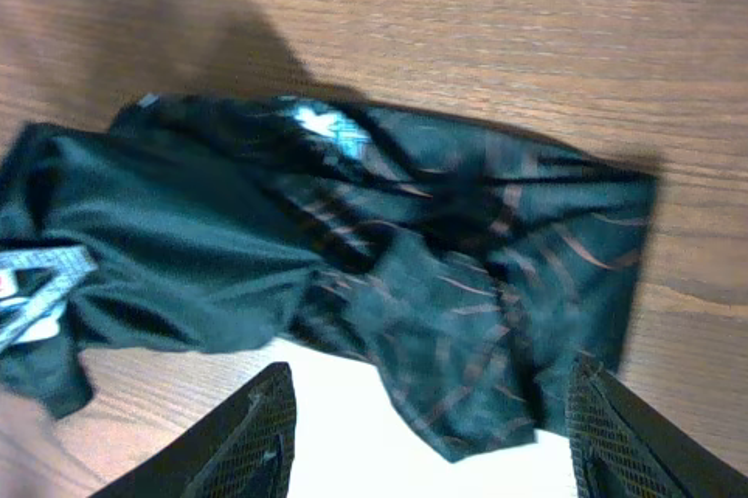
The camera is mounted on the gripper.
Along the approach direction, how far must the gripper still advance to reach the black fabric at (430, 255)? about 19.7 cm
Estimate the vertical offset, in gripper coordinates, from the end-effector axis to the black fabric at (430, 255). down 7.7 cm
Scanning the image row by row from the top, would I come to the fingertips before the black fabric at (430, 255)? no
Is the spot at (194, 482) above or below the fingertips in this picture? below
